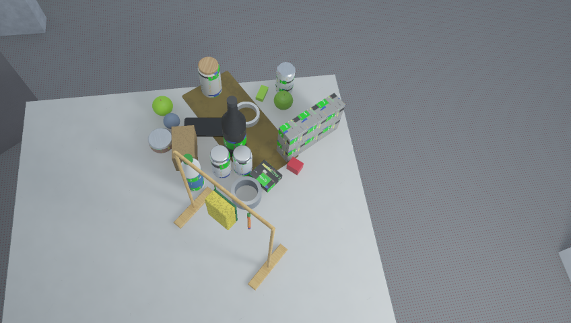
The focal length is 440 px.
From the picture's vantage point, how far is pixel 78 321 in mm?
1276

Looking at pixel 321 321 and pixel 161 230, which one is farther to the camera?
pixel 161 230

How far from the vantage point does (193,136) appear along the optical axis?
1450 millimetres

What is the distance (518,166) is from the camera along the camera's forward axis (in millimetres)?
2392

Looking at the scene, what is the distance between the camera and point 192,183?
4.585ft

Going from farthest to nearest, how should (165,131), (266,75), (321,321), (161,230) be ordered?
(266,75)
(165,131)
(161,230)
(321,321)

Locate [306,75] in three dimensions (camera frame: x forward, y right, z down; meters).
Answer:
(2.564, 0.123, -0.500)

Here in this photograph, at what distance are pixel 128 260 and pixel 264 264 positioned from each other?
0.42 meters

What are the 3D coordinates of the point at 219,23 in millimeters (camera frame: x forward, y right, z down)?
(2688, -402, -834)

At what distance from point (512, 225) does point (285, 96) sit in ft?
4.71

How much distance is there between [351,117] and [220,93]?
1.02 m

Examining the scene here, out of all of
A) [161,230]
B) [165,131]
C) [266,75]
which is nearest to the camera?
[161,230]

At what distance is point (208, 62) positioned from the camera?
1.51 meters

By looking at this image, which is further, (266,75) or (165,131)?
(266,75)

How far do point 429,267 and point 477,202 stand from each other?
45.5 cm

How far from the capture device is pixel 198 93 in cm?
163.5

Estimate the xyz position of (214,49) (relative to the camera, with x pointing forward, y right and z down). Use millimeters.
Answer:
(2601, -417, -657)

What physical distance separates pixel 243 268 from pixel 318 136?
0.51m

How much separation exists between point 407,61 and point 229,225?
190.6 cm

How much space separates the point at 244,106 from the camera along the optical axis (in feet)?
5.31

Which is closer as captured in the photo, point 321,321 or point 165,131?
point 321,321

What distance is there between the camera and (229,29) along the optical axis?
2675mm

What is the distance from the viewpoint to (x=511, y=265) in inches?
84.66
